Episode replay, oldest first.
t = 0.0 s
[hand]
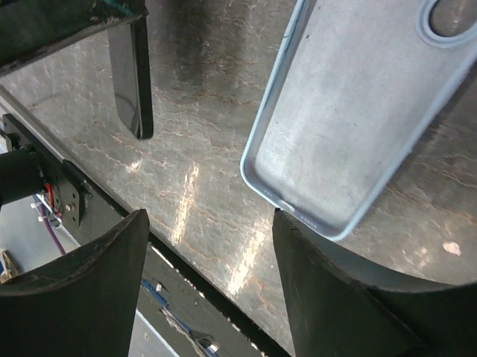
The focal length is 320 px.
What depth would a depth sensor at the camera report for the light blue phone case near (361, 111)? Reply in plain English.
Estimated at 162mm.
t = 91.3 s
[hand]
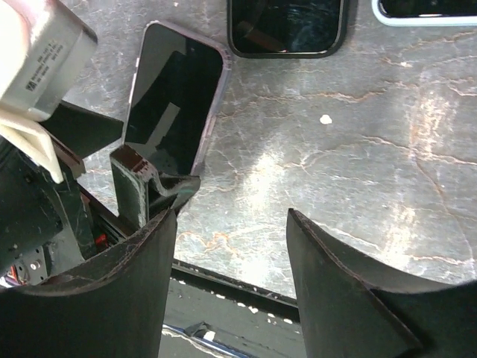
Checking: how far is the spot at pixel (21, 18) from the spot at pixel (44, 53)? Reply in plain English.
13mm
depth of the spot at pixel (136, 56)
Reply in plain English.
I'd say 258mm.
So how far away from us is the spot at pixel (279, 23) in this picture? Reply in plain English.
The depth is 198mm.
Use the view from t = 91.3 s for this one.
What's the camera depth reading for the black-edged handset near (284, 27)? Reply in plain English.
The black-edged handset near (284, 27) sits about 197mm away.
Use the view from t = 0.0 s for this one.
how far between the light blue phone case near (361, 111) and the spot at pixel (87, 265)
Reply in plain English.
I'd say 139mm.
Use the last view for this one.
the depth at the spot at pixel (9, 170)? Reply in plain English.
Its depth is about 152mm.
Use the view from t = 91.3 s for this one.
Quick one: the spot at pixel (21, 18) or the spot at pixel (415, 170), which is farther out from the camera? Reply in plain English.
Probably the spot at pixel (415, 170).
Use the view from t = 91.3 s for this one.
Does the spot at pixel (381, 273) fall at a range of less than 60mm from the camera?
no
